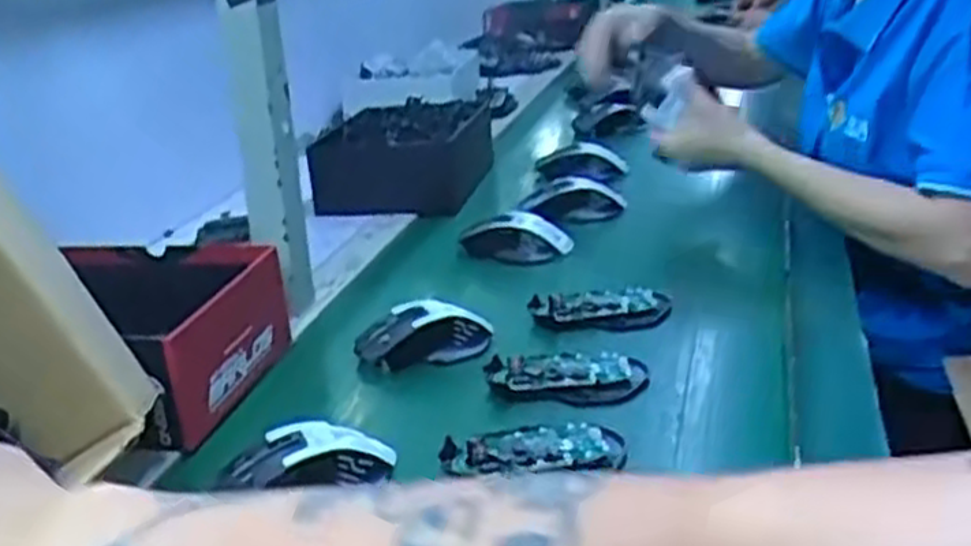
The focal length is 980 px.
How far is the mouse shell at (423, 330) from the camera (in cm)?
79.8
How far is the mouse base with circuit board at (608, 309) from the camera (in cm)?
83.9
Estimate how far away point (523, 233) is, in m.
0.973
